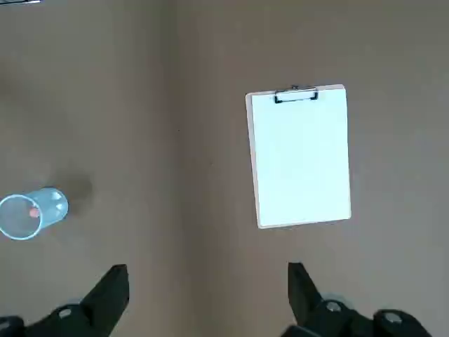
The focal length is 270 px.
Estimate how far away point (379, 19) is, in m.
0.581
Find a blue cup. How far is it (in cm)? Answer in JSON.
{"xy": [53, 205], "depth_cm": 56.5}
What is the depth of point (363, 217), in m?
0.631
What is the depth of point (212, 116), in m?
0.599
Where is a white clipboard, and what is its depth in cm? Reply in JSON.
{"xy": [302, 158], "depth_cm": 60.9}
